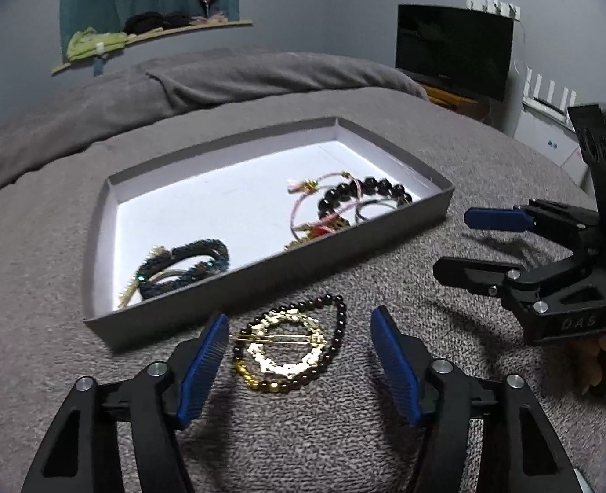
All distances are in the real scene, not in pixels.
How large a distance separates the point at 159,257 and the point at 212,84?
521 millimetres

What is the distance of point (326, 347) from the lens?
0.139 meters

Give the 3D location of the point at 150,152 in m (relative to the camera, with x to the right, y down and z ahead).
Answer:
(-0.245, -0.151, 0.366)

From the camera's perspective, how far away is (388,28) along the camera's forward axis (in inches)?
53.93

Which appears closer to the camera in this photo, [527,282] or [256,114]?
[527,282]

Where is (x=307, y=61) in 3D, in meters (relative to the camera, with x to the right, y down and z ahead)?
(0.013, -0.490, 0.597)

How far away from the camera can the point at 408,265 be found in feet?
0.605

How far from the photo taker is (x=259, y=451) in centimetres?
9.8

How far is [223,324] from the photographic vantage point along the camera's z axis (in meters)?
0.109

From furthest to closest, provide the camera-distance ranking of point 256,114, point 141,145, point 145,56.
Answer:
point 145,56 > point 256,114 > point 141,145

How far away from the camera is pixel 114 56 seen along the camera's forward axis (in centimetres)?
123.4

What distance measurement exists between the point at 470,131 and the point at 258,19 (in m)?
2.106

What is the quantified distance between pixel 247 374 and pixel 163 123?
0.546m

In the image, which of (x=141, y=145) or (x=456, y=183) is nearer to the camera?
(x=456, y=183)

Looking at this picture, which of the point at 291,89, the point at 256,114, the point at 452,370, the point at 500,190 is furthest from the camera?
the point at 291,89

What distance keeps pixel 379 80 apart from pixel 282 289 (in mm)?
765

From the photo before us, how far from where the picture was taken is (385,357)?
0.307ft

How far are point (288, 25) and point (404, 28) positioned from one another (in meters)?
1.137

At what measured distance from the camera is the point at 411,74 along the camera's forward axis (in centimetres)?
125.3

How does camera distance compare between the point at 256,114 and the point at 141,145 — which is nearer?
the point at 141,145

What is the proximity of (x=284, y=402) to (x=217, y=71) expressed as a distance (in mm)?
672

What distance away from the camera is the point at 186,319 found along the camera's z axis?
143 mm

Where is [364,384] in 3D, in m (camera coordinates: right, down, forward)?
(0.031, 0.069, 0.121)
